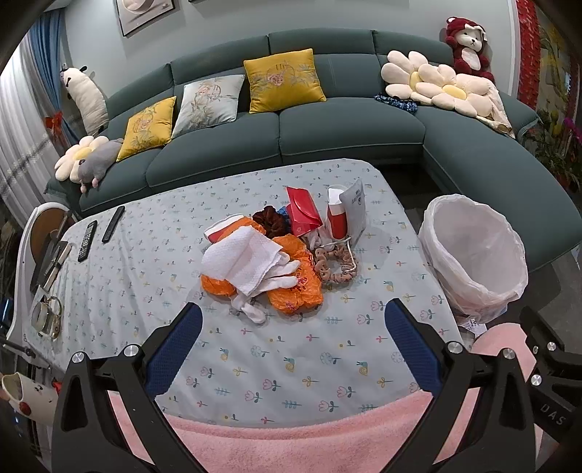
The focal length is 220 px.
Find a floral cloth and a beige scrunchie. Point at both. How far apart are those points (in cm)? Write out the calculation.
Floral cloth: at (330, 362), depth ≈ 25.8 cm
Beige scrunchie: at (340, 251), depth ≈ 36.0 cm
Difference in the image plane ≈ 14.3 cm
Depth difference = 36.0 - 25.8 = 10.2 cm
Total distance = √(difference in the image plane² + depth difference²) = √(14.3² + 10.2²) = 17.6 cm
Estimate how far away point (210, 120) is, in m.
1.026
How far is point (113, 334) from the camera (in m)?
0.305
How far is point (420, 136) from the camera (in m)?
0.840
